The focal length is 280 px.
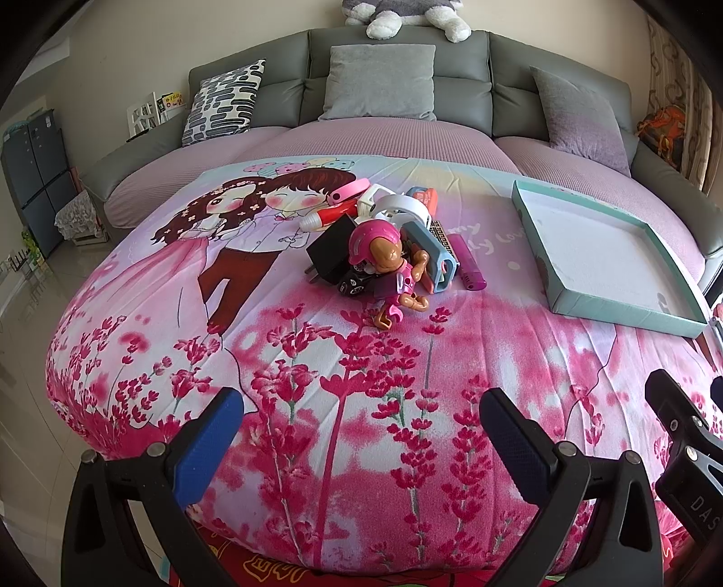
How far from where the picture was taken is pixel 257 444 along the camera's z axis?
0.148 metres

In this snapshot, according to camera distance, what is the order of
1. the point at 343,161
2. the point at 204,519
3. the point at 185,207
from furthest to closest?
the point at 343,161, the point at 185,207, the point at 204,519

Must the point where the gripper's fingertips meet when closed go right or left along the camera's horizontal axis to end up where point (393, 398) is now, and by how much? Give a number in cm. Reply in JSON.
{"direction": "right", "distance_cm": 2.1}

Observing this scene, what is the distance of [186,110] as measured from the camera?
41.60 inches

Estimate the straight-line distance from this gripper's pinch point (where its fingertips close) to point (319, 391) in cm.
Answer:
5.2

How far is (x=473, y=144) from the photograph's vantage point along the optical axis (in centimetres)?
57.7

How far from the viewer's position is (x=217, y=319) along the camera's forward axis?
22.2 cm

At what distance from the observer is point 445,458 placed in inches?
5.37

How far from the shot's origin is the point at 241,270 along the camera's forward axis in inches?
10.49

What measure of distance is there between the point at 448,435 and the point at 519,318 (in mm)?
122

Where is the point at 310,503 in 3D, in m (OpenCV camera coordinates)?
(-0.028, 0.106, 0.125)

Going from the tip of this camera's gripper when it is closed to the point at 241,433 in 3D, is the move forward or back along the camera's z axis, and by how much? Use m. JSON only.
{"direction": "forward", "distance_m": 0.022}

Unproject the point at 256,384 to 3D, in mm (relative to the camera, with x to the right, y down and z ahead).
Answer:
(-71, 50, 177)

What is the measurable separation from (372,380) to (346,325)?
0.051m

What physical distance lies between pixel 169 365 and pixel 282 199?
0.899ft

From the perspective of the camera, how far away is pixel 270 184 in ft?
1.301

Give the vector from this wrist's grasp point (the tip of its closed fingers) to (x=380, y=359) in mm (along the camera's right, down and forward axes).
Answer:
(14, -2, 57)

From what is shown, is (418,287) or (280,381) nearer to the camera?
(280,381)

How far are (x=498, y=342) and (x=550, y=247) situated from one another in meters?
0.175

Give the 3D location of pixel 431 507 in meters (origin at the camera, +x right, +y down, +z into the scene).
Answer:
(0.038, 0.105, 0.118)

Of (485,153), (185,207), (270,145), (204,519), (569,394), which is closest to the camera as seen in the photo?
(204,519)

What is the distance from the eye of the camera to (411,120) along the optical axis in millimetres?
730

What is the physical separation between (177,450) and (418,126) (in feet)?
2.902

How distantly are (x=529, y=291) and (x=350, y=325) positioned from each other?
0.562ft

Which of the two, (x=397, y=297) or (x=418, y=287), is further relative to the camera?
(x=418, y=287)

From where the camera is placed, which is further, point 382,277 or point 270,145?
point 270,145

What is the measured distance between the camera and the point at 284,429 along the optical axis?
155 millimetres
